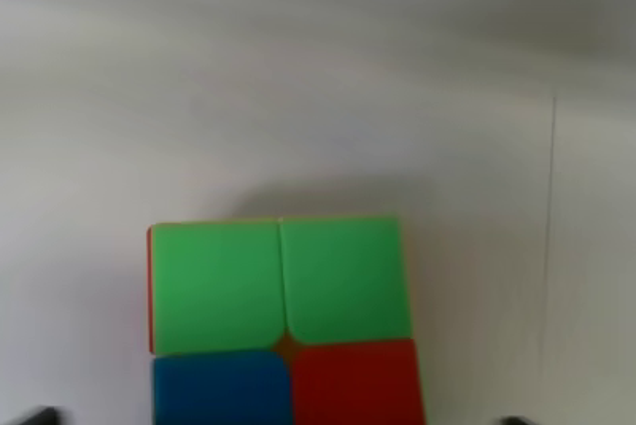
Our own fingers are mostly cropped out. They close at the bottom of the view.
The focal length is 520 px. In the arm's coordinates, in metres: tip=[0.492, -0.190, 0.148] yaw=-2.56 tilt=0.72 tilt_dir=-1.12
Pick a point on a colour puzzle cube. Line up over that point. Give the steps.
Colour puzzle cube: at (288, 408)
Spot straight below the gripper: (281, 421)
Offset right in the picture ≈ 0.001 m
Offset up in the picture ≈ 0.003 m
Picture right, in the arm's axes = (cos(yaw), sin(yaw)) = (cos(-2.56), sin(-2.56)) = (-0.836, -0.549)
Picture up, in the arm's axes = (-sin(yaw), cos(yaw)) = (0.549, -0.836)
Move = offset right × picture right + offset up × picture up = 0.001 × (-0.836, -0.549) + 0.003 × (0.549, -0.836) = (0.001, -0.003) m
Goal = tip + move = (0.492, -0.190) + (0.001, -0.003) = (0.493, -0.193) m
Length of the move = √(0.001² + (-0.003)²) = 0.003 m
Lined up before moving (within 0.02 m)? 0.003 < 0.02, so yes
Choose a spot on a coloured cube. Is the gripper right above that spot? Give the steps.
Coloured cube: at (344, 285)
Spot straight below the gripper: (281, 421)
Offset right in the picture ≈ 0.012 m
Offset up in the picture ≈ 0.028 m
Picture right, in the arm's axes = (cos(yaw), sin(yaw)) = (cos(-2.56), sin(-2.56)) = (-0.836, -0.549)
Picture up, in the arm's axes = (-sin(yaw), cos(yaw)) = (0.549, -0.836)
Move = offset right × picture right + offset up × picture up = 0.012 × (-0.836, -0.549) + 0.028 × (0.549, -0.836) = (0.005, -0.030) m
Goal = tip + move = (0.492, -0.190) + (0.005, -0.030) = (0.497, -0.220) m
Length of the move = √(0.005² + (-0.030)²) = 0.030 m
Lined up (within 0.02 m)? 0.030 ≥ 0.02, so no
